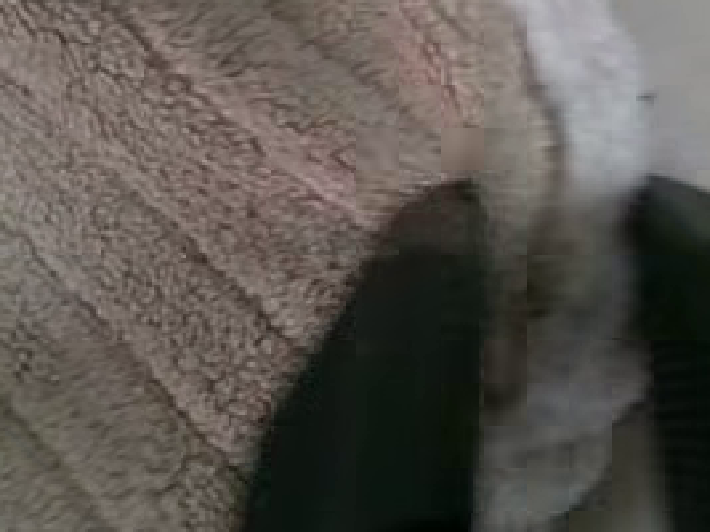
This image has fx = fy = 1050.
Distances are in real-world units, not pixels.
Any idea how far the point at (174, 99) is from the point at (94, 275)? Reply in plain English.
Answer: Roughly 2 centimetres.
Any idea how far the point at (105, 134) is from the point at (384, 190)? Reply in plain English.
Answer: Roughly 3 centimetres.
Any idea how far the point at (304, 291) is from the point at (421, 129)? Reply in plain English.
Answer: Roughly 2 centimetres.
From this vantage point, how far off is the point at (304, 291)? Reply in plain English.
Answer: Estimated at 10 centimetres.
Give the depth of the point at (416, 174) relative to the camera. Reply in plain English.
Answer: Depth: 10 centimetres.
How far does the camera sit from the point at (174, 99)? Reply in plain English.
Answer: 11 centimetres.
